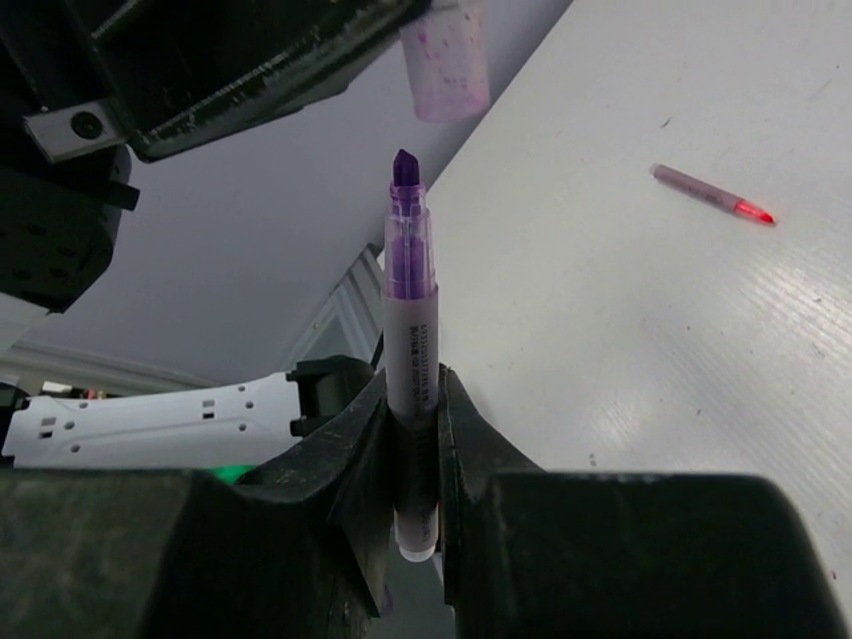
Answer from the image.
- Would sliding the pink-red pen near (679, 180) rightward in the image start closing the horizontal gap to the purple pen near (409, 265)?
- No.
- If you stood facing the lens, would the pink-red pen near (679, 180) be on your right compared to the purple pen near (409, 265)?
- No.
